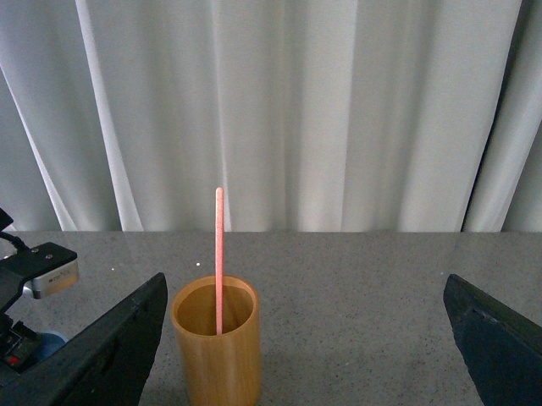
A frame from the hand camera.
**So is the holder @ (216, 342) left of the fingers, or right of them?**
Left for the holder.

**In the gripper's camera frame: up or down to point at the holder?**
That's a move down.

**How far does the TCP still need to travel forward to reach the level of the holder?**
4.3 inches forward.

